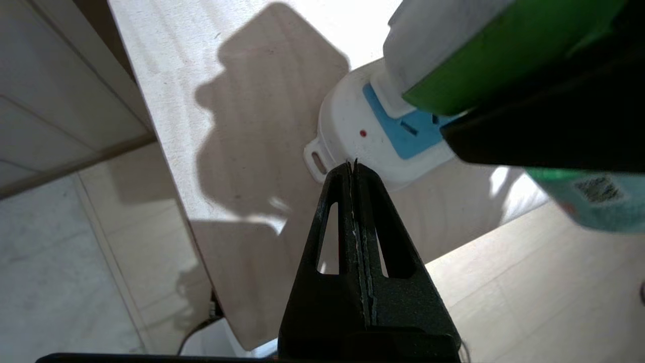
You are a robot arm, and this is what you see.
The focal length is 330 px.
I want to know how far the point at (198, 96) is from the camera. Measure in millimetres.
154 millimetres or so.
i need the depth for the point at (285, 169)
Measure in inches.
Depth: 6.3 inches.
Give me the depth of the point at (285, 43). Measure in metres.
Somewhere near 0.167 metres.
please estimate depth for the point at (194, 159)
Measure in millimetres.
150 millimetres from the camera.
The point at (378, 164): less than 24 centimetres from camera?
Yes
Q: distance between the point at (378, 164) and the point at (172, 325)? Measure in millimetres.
The distance is about 791 millimetres.
